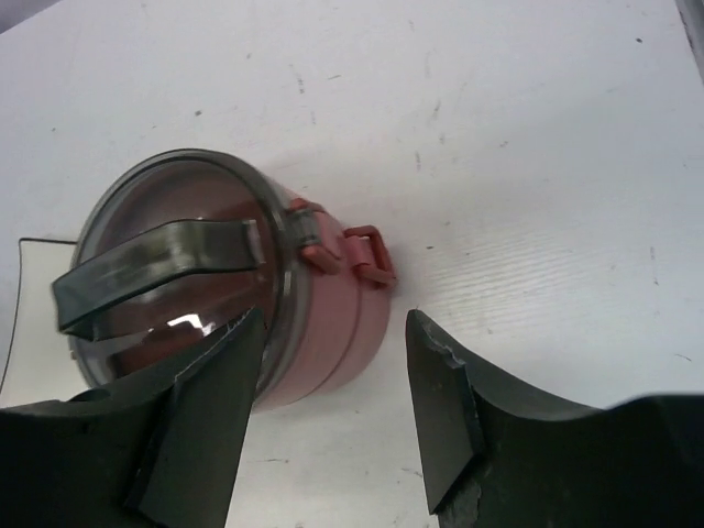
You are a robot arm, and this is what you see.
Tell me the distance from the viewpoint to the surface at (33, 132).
0.507 meters
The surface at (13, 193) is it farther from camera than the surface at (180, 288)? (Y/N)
Y
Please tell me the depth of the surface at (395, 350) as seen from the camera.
0.321 meters
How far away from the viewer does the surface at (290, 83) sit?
0.386 meters
